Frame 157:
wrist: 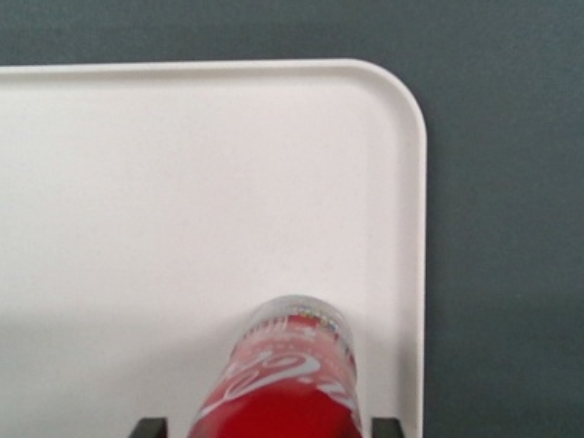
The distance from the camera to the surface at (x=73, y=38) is 27.3 centimetres.
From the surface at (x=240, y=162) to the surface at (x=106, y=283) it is 8.4 centimetres.
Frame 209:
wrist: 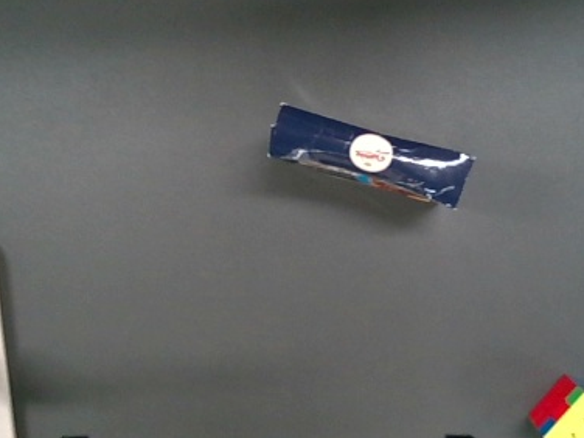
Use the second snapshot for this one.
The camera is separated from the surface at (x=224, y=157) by 59.9 centimetres.
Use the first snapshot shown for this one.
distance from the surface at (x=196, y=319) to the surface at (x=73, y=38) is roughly 13.9 centimetres
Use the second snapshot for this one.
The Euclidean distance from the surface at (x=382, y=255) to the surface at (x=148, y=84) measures 28.9 centimetres.
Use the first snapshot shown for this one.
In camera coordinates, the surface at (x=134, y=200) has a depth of 27.6 centimetres.
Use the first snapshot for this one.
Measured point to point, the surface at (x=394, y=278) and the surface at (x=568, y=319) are 8.2 centimetres apart.
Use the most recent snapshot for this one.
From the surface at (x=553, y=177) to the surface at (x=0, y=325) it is 58.3 centimetres.
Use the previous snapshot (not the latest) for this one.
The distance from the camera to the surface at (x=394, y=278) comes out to 27.2 centimetres.
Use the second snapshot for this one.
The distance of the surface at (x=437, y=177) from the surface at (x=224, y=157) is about 23.0 centimetres.
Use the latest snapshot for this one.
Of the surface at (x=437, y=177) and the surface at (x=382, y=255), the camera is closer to the surface at (x=437, y=177).
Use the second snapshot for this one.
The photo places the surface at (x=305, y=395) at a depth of 60.3 centimetres.
